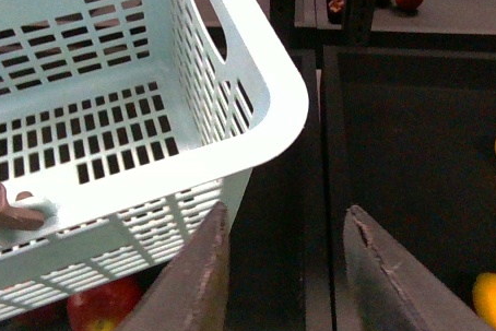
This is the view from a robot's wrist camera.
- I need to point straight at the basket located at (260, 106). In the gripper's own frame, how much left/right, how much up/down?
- left: 3 mm, down: 34 mm
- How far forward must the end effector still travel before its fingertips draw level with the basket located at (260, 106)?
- approximately 119 mm
